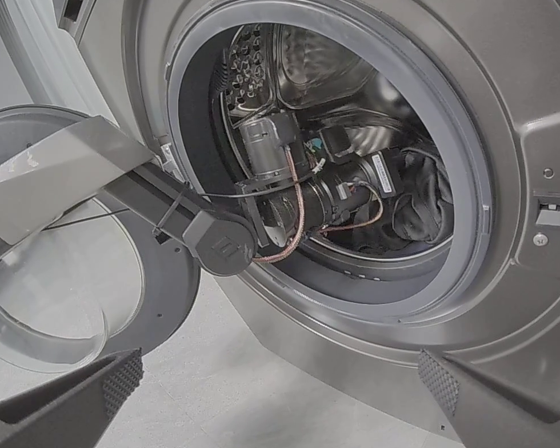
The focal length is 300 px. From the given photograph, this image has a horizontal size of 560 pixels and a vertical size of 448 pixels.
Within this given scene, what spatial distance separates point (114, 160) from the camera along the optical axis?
0.704 ft

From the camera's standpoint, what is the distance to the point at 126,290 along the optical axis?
0.406m

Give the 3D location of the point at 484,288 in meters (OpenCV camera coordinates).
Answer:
(0.144, 0.047, 0.184)

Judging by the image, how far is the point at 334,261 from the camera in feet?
1.273

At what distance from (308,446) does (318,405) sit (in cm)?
8.2

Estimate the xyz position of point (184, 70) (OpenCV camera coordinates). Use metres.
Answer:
(-0.083, -0.133, 0.231)

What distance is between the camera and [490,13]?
9.0cm

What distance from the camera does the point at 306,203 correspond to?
272 millimetres

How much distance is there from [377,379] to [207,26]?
18.09 inches

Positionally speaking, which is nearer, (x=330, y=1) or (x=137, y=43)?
(x=330, y=1)

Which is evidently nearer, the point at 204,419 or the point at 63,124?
the point at 63,124

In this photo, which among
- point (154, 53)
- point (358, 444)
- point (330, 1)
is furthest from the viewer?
point (358, 444)

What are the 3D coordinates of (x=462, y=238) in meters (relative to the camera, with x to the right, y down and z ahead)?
(0.115, 0.010, 0.170)

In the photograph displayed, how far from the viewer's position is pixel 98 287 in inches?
15.12

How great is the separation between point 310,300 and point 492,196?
0.843 feet

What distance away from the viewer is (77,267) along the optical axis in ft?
1.189

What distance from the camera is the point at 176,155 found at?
346 millimetres

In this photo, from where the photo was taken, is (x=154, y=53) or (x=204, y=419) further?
(x=204, y=419)

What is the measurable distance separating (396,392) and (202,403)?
18.00 inches

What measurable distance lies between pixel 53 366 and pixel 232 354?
17.01 inches

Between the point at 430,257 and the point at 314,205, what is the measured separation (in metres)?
0.130

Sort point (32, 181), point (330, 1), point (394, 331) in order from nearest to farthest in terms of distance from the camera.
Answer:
point (330, 1), point (32, 181), point (394, 331)

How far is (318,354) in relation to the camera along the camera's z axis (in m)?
0.468
